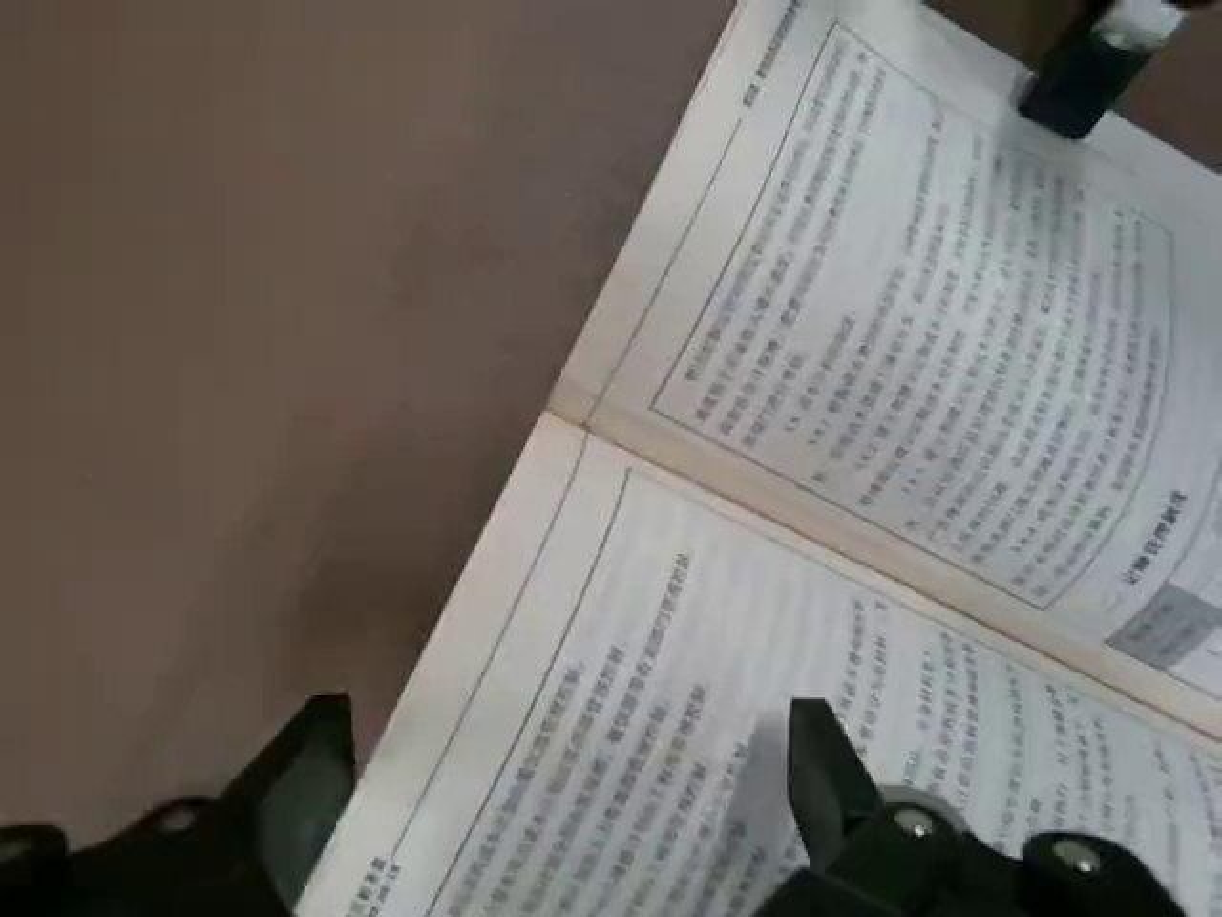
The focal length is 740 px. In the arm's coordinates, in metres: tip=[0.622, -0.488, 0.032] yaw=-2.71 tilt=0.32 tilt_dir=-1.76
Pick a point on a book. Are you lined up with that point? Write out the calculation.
Book: at (871, 449)
Spot straight below the gripper: (575, 709)
Gap right in the image ~ 0.074 m
Gap up in the image ~ 0.058 m
Image right, in the arm's axes = (cos(yaw), sin(yaw)) = (cos(-2.71), sin(-2.71)) = (-0.908, -0.418)
Image up, in the arm's axes = (-sin(yaw), cos(yaw)) = (0.418, -0.908)
Move = gap right * image right + gap up * image up = 0.074 * (-0.908, -0.418) + 0.058 * (0.418, -0.908) = (-0.043, -0.084) m
Goal = tip + move = (0.622, -0.488) + (-0.043, -0.084) = (0.579, -0.572) m
Length of the move = sqrt((-0.043)**2 + (-0.084)**2) = 0.094 m
Lined up (within 0.02 m)? 0.094 >= 0.02, so no
